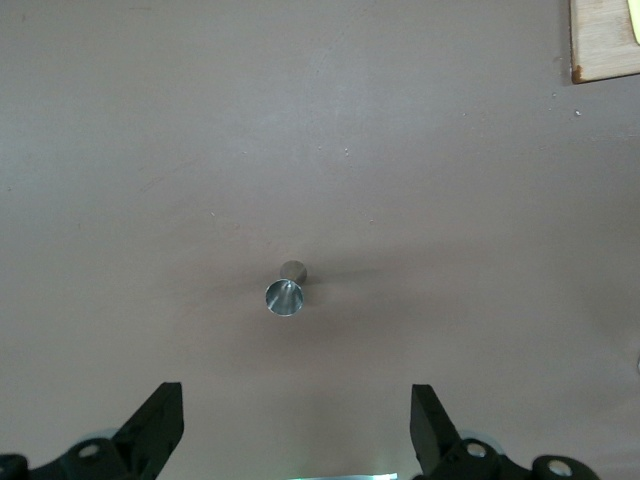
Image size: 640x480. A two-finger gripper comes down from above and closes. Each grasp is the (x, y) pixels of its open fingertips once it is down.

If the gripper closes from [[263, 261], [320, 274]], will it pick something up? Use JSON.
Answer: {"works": false, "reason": "slips"}

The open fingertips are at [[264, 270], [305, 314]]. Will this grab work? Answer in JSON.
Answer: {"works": true}

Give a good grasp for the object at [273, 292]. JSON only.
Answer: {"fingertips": [[262, 282], [311, 300]]}

